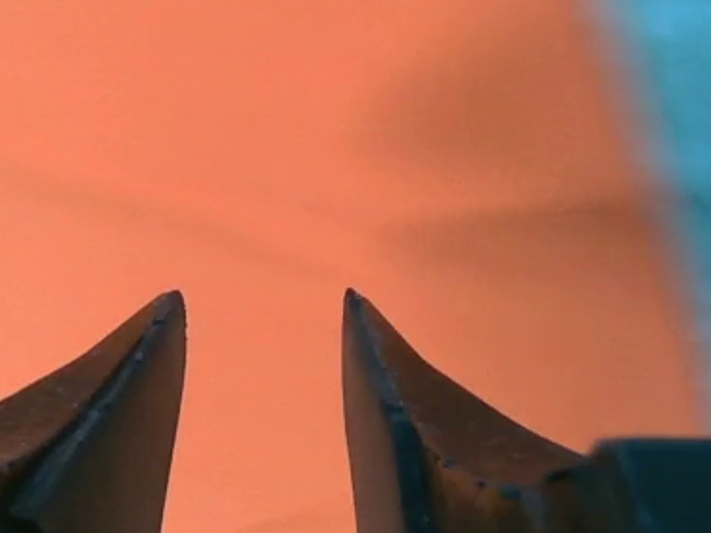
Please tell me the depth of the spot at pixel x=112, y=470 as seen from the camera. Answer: 3.6 in
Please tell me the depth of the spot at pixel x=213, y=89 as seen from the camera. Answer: 7.9 in
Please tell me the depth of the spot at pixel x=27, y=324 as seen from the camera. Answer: 10.3 in
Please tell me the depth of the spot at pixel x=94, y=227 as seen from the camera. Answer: 9.2 in
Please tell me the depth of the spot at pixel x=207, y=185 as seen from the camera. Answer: 8.4 in
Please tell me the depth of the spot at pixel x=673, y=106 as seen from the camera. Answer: 6.4 in
